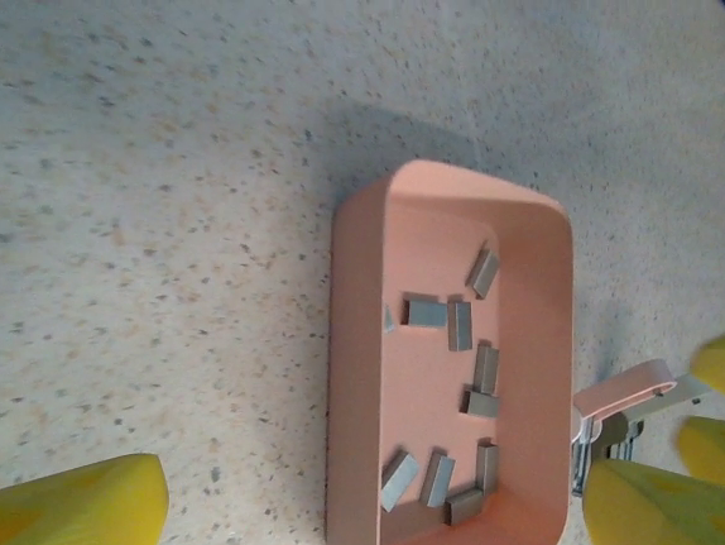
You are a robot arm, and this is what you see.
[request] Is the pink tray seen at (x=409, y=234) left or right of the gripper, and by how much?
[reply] Roughly 0.017 m to the right.
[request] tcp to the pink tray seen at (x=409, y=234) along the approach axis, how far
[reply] 0.164 m or so.
